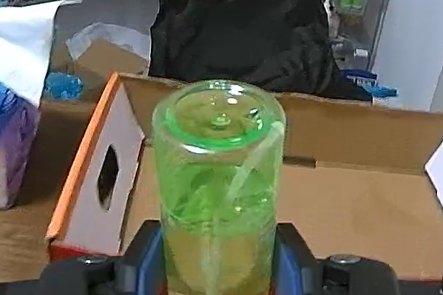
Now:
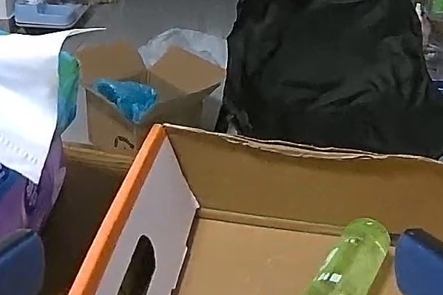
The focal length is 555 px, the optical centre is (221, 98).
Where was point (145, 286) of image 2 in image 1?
[113, 181]
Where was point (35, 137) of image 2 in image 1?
[34, 77]
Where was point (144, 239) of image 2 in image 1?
[111, 148]
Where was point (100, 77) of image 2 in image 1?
hidden
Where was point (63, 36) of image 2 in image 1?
[56, 5]
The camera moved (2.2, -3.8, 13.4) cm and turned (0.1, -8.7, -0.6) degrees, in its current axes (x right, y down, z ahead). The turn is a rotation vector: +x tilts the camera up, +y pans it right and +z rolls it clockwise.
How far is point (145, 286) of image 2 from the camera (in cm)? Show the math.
Match in image 1: (113, 181)
Lens distortion: too large to triangulate
Depth ≈ 28.1 cm
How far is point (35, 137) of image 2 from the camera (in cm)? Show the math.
Match in image 1: (34, 77)
Lens distortion: too large to triangulate
Depth ≈ 29.3 cm
